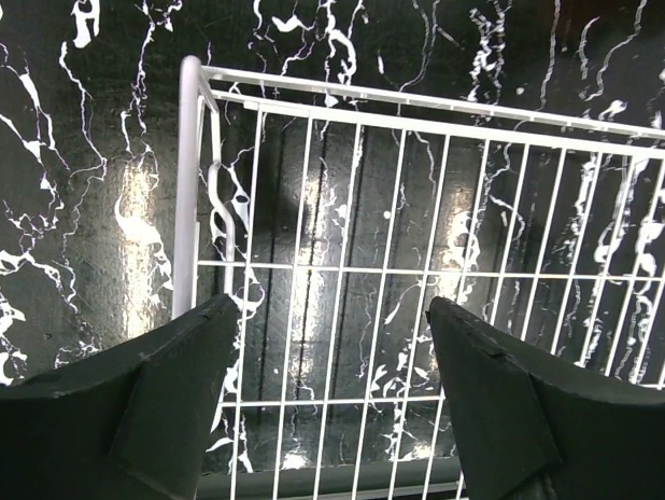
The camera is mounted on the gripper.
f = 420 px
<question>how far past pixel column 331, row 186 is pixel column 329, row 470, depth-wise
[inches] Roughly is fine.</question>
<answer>2 inches</answer>
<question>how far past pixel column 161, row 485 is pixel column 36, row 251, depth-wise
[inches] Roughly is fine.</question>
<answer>6 inches</answer>
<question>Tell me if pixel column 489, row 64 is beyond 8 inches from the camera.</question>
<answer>yes</answer>
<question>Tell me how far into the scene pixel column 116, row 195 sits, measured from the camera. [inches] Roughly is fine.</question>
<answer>10 inches</answer>
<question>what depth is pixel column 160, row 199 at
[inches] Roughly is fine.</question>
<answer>10 inches</answer>
